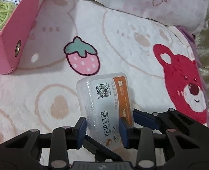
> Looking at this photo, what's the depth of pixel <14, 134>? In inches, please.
6.6 inches
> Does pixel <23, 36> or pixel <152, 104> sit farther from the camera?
pixel <152, 104>
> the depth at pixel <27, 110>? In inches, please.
7.5 inches
